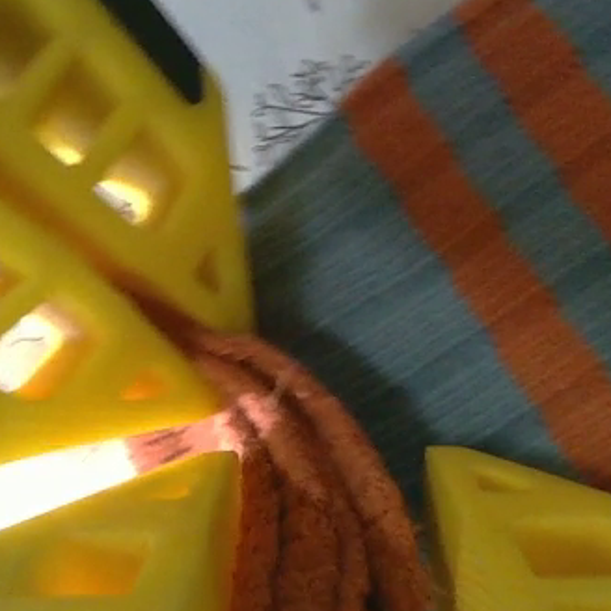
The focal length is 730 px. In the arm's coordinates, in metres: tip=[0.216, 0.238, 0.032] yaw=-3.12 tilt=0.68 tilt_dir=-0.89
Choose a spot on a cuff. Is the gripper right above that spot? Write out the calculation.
Cuff: pixel (319, 505)
Spot straight below the gripper: (333, 483)
Gap right in the image ≈ 0.001 m
Gap up in the image ≈ -0.002 m
Image right, in the arm's axes = (cos(yaw), sin(yaw)) = (cos(-3.12), sin(-3.12)) = (-1.000, -0.022)
Image up, in the arm's axes = (-sin(yaw), cos(yaw)) = (0.022, -1.000)
Move = gap right * image right + gap up * image up = 0.001 * (-1.000, -0.022) + (-0.002) * (0.022, -1.000) = (-0.001, 0.002) m
Goal = tip + move = (0.216, 0.238) + (-0.001, 0.002) = (0.215, 0.240) m
Length of the move = sqrt((-0.001)^2 + 0.002^2) = 0.002 m
Lined up (within 0.02 m)? 0.002 < 0.02, so yes
